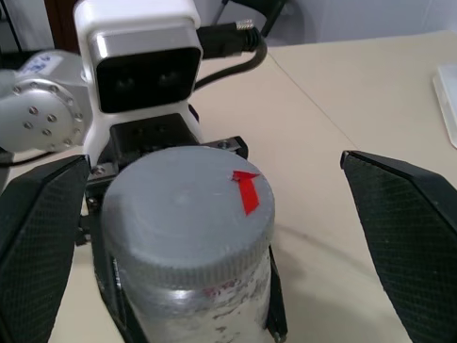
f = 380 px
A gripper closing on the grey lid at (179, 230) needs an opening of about 4 cm.
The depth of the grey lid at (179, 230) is 9 cm.
